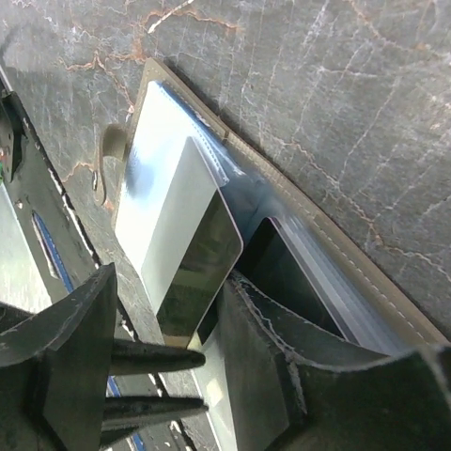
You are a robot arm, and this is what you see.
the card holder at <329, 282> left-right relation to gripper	Right
